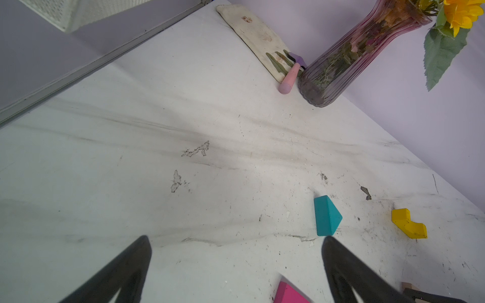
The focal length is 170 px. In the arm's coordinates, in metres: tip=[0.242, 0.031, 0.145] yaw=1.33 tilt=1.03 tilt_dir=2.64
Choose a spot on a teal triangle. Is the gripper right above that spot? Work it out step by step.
Teal triangle: pixel (327, 213)
Where the gripper would land: (192, 250)
Offset right in the picture ~ 0.205 m
Offset up in the picture ~ 0.047 m
Picture right, in the arm's axes = (cos(yaw), sin(yaw)) = (cos(1.33), sin(1.33)) = (0.238, 0.971)
Picture up, in the arm's axes = (-sin(yaw), cos(yaw)) = (-0.971, 0.238)
Move = offset right * picture right + offset up * picture up = 0.205 * (0.238, 0.971) + 0.047 * (-0.971, 0.238) = (0.003, 0.210) m
Target = tip + move = (0.242, 0.031) + (0.003, 0.210) = (0.245, 0.241) m
Distance to move = sqrt(0.003**2 + 0.210**2) = 0.210 m
Lined up (within 0.02 m)? 0.210 >= 0.02, so no
